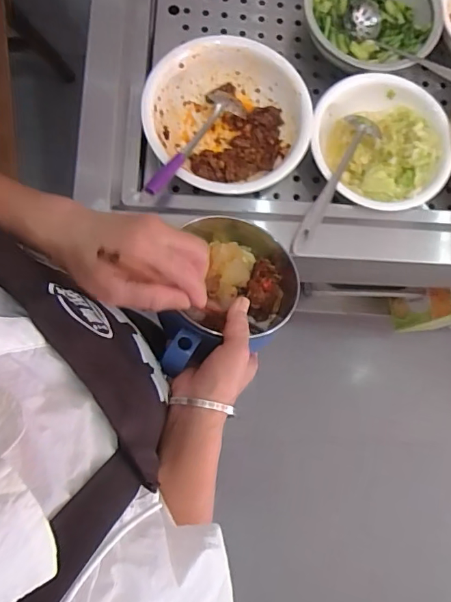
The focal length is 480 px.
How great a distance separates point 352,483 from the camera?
64.24 inches

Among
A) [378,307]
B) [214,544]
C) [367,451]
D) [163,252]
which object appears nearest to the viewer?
[214,544]

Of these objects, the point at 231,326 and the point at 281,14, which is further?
the point at 281,14

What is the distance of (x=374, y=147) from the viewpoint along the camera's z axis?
0.772 meters

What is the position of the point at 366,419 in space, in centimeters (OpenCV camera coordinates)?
(45.9, 38.6, 156.1)

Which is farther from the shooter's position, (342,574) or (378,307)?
(342,574)

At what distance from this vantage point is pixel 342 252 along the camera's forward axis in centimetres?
69.0

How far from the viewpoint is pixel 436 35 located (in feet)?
2.500

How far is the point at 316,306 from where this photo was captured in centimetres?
139.2

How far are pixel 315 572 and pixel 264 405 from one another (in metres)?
0.670

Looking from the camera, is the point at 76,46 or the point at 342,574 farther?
the point at 342,574

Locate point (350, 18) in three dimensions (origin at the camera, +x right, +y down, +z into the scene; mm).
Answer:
(209, -471, 802)

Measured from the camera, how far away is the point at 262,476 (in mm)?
1627

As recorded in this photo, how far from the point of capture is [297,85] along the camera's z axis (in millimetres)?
725

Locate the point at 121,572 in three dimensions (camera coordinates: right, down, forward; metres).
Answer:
(-0.052, 0.137, 0.243)

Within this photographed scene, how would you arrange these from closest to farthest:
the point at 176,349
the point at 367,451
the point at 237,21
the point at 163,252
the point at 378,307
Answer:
the point at 163,252
the point at 176,349
the point at 237,21
the point at 378,307
the point at 367,451

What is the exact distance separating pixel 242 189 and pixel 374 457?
48.16 inches

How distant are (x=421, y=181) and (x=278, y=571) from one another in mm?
1530

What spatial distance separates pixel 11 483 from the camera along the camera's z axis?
0.184 metres

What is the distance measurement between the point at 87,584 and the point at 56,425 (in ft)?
0.259

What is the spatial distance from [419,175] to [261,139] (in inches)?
9.79

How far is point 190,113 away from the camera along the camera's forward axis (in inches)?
30.32

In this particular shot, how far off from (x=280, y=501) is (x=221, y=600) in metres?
1.470
